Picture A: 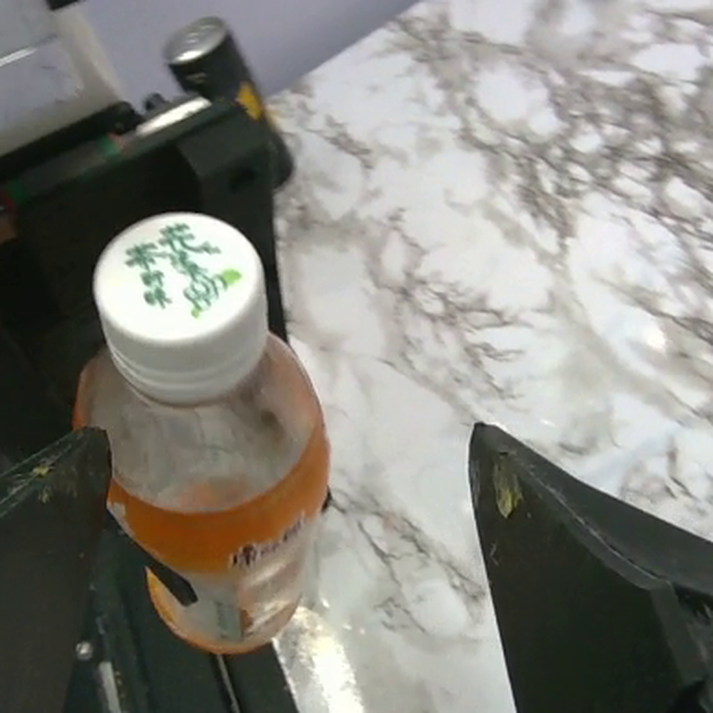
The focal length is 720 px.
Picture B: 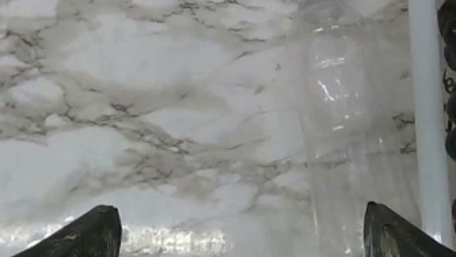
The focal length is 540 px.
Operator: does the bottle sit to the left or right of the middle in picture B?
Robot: Right.
